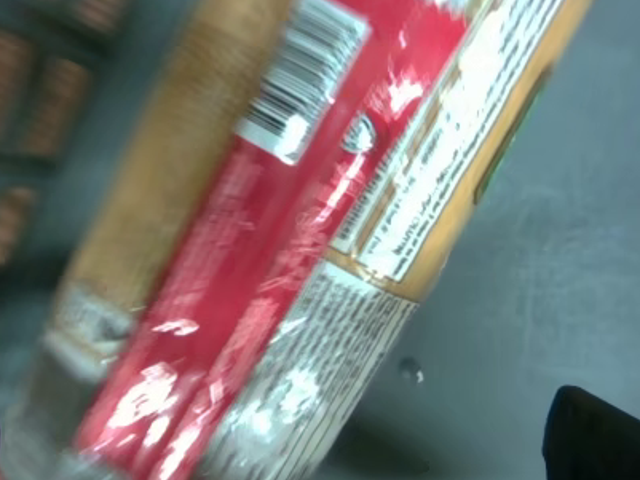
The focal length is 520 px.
sideways + vertical offset from gripper axis to the red packet @ (372, 40)
In centimetres, please. Use signs: + is right and up.

(+2.3, +6.1)

How far does the TCP still need to travel forward to reach the level of the red packet @ (372, 40)? In centimetres, please.

4.0

